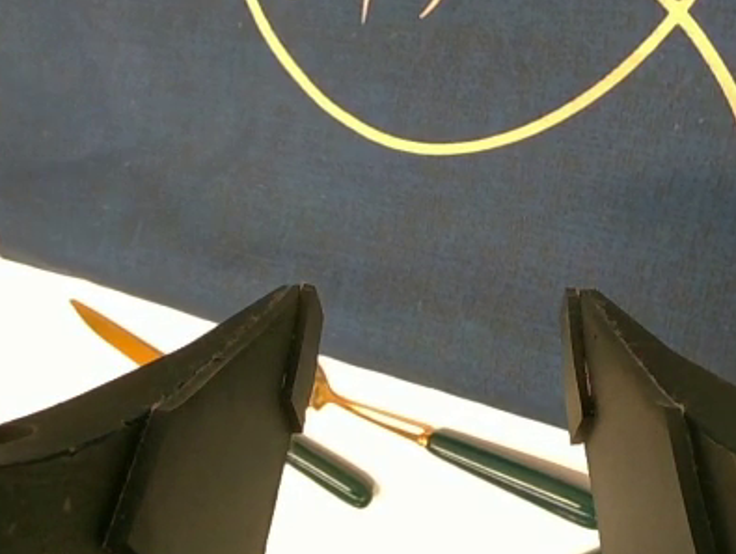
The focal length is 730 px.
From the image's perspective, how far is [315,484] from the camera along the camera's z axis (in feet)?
1.244

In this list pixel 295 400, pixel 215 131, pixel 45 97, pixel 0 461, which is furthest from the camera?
pixel 45 97

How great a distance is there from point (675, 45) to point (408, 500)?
23.6cm

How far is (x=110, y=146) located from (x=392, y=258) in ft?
0.512

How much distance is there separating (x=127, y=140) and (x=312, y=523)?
0.210m

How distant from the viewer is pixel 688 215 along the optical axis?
9.94 inches

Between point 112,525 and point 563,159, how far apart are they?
0.739ft

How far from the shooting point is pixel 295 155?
0.322 metres

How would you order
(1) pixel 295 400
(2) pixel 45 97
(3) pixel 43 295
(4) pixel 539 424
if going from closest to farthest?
1. (1) pixel 295 400
2. (4) pixel 539 424
3. (2) pixel 45 97
4. (3) pixel 43 295

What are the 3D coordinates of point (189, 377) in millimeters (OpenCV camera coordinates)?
(-23, 13, 101)

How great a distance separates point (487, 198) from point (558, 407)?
0.299 feet

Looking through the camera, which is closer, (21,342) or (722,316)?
(722,316)

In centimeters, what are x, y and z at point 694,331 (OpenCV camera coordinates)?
(12.1, 2.1, 26.2)

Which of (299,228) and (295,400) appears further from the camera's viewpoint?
(299,228)

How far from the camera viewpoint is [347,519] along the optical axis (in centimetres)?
37.6

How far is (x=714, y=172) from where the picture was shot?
24.4 cm

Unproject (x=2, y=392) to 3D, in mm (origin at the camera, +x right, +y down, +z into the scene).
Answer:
(-215, 67, 472)

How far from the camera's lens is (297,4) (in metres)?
0.302

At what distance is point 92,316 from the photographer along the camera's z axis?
418 millimetres

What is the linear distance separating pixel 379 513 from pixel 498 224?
6.38 inches

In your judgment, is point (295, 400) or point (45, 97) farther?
point (45, 97)

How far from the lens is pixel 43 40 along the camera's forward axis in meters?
0.373

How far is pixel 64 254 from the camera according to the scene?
411 millimetres
